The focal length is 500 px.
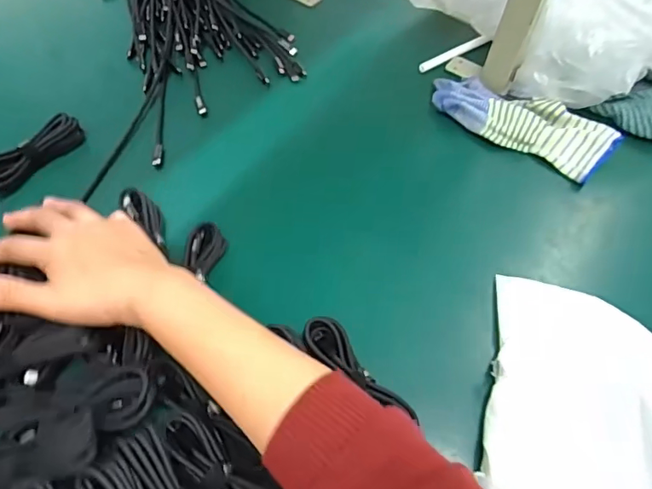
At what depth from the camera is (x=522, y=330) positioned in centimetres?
39.7

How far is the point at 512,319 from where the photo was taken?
0.41 m

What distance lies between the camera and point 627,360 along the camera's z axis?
1.186ft

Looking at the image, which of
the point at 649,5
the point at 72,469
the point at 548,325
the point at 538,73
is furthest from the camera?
the point at 538,73

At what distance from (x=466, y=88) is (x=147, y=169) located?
0.35 m

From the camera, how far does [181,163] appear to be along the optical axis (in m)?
0.51

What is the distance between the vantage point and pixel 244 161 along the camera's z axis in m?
0.52

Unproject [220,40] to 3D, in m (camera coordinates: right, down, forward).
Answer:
(-0.127, -0.245, 0.601)

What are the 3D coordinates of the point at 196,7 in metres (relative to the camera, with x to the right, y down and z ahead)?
(-0.160, -0.292, 0.615)

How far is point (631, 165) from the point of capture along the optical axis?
54.0 centimetres

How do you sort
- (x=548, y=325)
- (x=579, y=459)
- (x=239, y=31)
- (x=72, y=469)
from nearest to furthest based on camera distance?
(x=72, y=469) → (x=579, y=459) → (x=548, y=325) → (x=239, y=31)

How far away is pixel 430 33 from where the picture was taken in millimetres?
622

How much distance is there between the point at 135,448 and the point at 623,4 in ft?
1.83

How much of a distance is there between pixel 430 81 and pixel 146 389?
0.44 metres

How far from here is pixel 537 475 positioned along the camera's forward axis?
13.14 inches

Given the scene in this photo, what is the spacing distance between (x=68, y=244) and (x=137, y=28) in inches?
14.12

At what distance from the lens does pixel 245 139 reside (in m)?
0.53

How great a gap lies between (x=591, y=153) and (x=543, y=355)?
235 millimetres

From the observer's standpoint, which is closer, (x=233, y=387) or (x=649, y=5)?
(x=233, y=387)

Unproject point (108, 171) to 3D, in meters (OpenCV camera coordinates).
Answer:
(-0.218, -0.073, 0.498)

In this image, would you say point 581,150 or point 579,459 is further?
point 581,150

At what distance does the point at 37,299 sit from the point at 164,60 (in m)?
0.35
